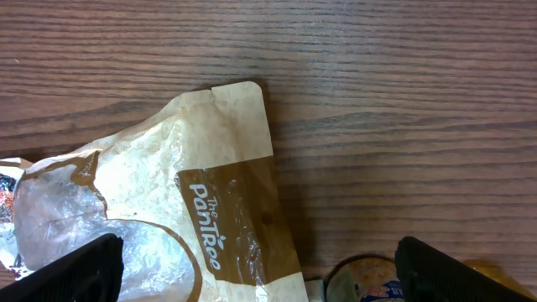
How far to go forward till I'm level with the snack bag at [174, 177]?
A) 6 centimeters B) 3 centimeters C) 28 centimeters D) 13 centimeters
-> A) 6 centimeters
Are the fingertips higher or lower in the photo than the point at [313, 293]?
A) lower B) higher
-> B) higher
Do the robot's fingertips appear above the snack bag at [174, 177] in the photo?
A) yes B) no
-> B) no
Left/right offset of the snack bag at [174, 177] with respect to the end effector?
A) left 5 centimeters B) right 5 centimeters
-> A) left 5 centimeters
